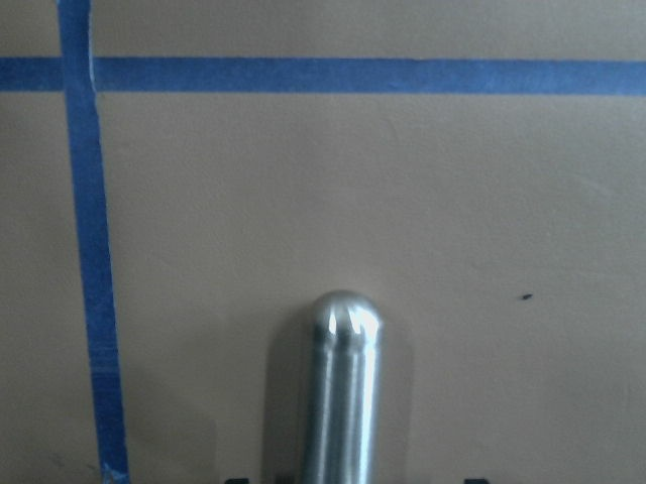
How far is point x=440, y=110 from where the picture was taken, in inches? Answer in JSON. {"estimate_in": 5.5}
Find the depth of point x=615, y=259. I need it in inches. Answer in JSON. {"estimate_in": 5.8}
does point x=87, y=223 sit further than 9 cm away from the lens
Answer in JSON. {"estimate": true}
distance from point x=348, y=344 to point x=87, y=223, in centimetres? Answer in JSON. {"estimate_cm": 8.8}
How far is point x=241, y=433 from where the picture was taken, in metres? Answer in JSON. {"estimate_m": 0.158}
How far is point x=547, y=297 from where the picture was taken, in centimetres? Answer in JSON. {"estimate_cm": 15.0}
